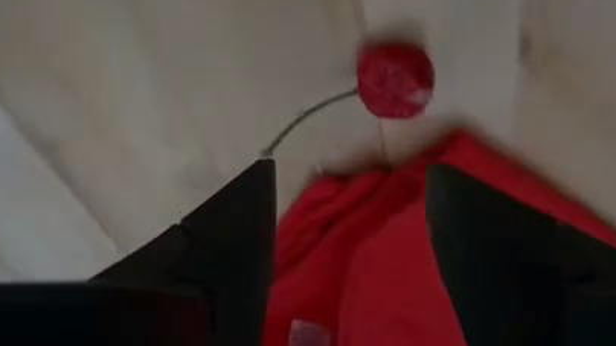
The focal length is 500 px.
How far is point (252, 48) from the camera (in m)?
0.155
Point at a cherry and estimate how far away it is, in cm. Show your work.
Location: (397, 78)
Edge pixels: (395, 40), (395, 119)
Size in pixels = 119 - 40 = 79 px
Actual size ~ 2.4 cm
Distance = focal length * actual size / size in pixels = 500 * 2.4 / 79 = 15.2 cm
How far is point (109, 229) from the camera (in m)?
0.230
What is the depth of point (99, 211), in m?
0.220
